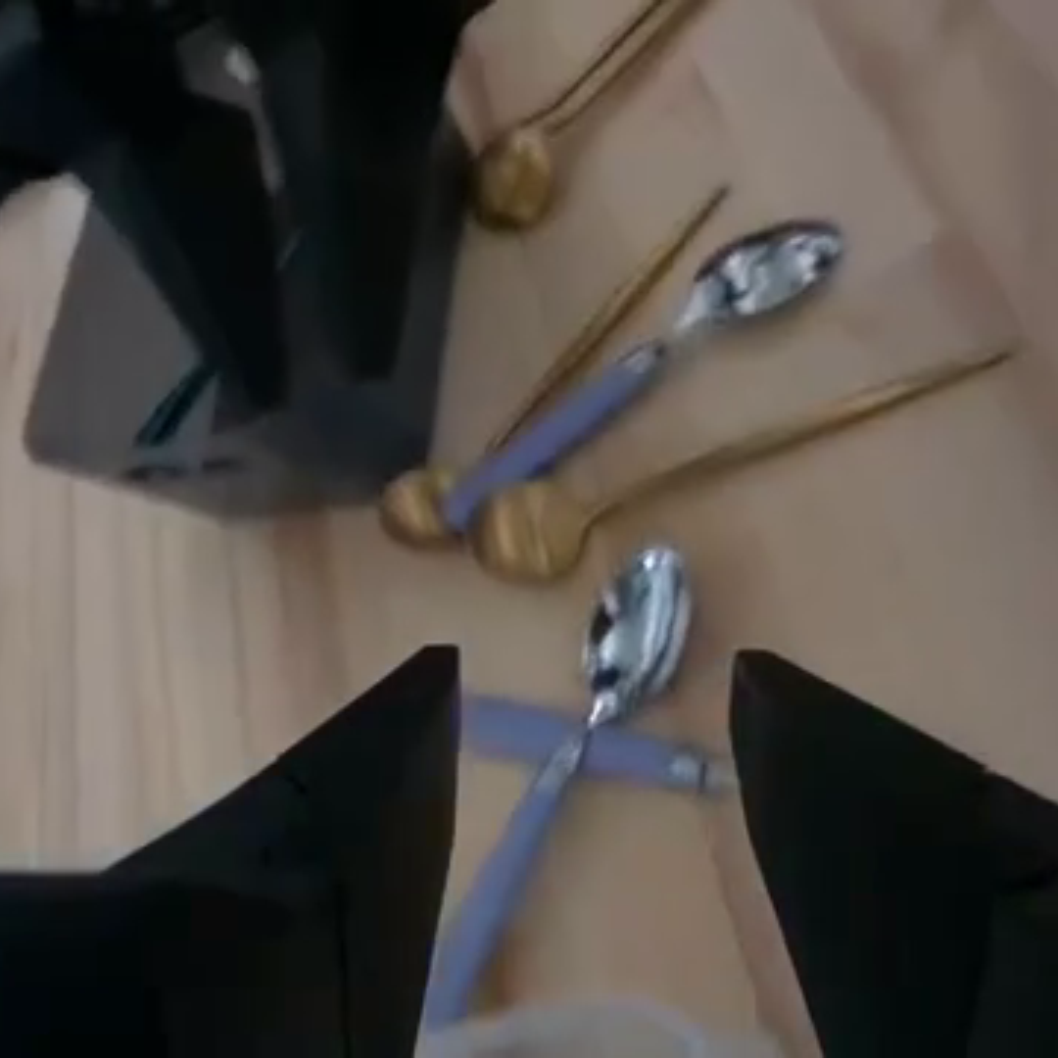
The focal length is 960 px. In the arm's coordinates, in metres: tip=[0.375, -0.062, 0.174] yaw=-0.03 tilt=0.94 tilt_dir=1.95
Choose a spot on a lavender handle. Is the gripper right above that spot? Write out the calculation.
Lavender handle: pixel (509, 730)
Where the gripper would land: (885, 882)
Gap right in the image ≈ -0.103 m
Gap up in the image ≈ 0.051 m
Image right, in the arm's axes = (cos(yaw), sin(yaw)) = (cos(-0.03), sin(-0.03)) = (1.000, -0.030)
Image up, in the arm's axes = (-sin(yaw), cos(yaw)) = (0.030, 1.000)
Move = gap right * image right + gap up * image up = -0.103 * (1.000, -0.030) + 0.051 * (0.030, 1.000) = (-0.101, 0.054) m
New position = tip + move = (0.375, -0.062) + (-0.101, 0.054) = (0.274, -0.008) m
Length of the move = sqrt((-0.101)^2 + 0.054^2) = 0.115 m
Lined up (within 0.02 m)? 0.115 >= 0.02, so no
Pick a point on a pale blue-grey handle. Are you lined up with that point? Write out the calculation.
Pale blue-grey handle: pixel (601, 398)
Where the gripper would land: (885, 882)
Gap right in the image ≈ -0.062 m
Gap up in the image ≈ 0.156 m
Image right, in the arm's axes = (cos(yaw), sin(yaw)) = (cos(-0.03), sin(-0.03)) = (1.000, -0.030)
Image up, in the arm's axes = (-sin(yaw), cos(yaw)) = (0.030, 1.000)
Move = gap right * image right + gap up * image up = -0.062 * (1.000, -0.030) + 0.156 * (0.030, 1.000) = (-0.057, 0.158) m
New position = tip + move = (0.375, -0.062) + (-0.057, 0.158) = (0.318, 0.096) m
Length of the move = sqrt((-0.057)^2 + 0.158^2) = 0.168 m
Lined up (within 0.02 m)? 0.168 >= 0.02, so no
